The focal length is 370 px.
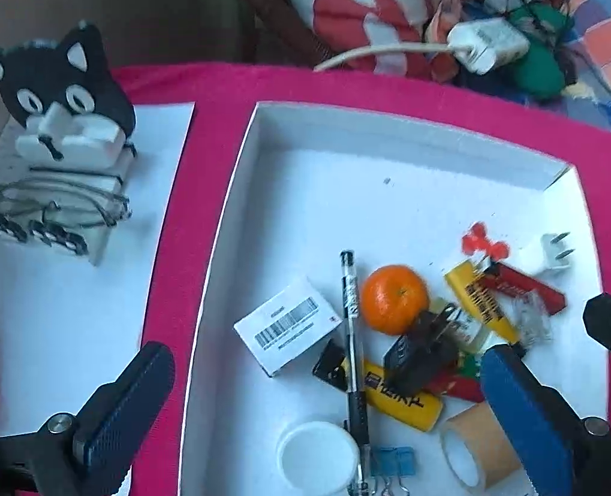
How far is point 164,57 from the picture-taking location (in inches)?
20.77

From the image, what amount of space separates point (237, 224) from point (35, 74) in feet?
0.58

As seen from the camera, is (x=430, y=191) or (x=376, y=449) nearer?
(x=376, y=449)

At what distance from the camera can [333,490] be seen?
0.13 meters

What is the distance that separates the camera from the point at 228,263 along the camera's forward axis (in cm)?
21.1

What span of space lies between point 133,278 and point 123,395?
15.6cm

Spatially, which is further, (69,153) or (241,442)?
(69,153)

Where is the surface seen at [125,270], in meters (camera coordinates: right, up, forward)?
(-0.119, -0.015, 0.222)

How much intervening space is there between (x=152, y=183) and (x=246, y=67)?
13.4 centimetres

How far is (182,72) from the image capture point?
29.0 cm

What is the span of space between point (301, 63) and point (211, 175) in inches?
5.53

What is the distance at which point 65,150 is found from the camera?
0.21 metres

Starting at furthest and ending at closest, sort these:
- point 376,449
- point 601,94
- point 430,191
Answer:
point 601,94 > point 430,191 > point 376,449

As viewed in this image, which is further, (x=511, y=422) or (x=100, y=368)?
(x=100, y=368)

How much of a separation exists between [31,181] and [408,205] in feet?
0.90

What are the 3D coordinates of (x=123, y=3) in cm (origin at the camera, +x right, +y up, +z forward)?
(-25.8, 33.7, 38.3)

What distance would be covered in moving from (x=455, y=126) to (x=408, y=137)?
75 mm

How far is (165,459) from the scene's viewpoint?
0.18m

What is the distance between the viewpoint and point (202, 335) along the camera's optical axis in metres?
0.18

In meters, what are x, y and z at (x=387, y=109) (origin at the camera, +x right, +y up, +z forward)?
(0.067, 0.116, 0.287)

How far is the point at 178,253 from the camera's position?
230 millimetres

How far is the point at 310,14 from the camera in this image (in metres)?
0.29

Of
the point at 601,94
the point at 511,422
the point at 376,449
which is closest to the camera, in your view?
the point at 511,422
